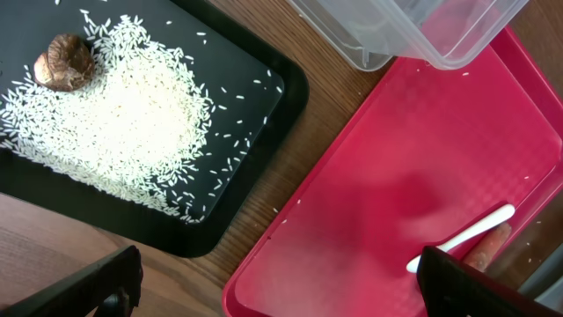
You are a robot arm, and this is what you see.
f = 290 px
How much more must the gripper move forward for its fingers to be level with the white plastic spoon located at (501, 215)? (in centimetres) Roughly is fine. That'd be 22 cm.
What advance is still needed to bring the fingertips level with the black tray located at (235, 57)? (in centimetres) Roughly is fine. 18 cm or so.
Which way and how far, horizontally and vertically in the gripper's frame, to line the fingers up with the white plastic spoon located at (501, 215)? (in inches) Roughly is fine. Move the gripper 11 in right and 6 in down.
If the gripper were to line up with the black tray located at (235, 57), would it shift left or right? Looks like left.
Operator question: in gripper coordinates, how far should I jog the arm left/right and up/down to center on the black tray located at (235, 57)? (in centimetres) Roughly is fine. To center the black tray located at (235, 57) on the tool axis, the gripper moves 4 cm left and 4 cm up.
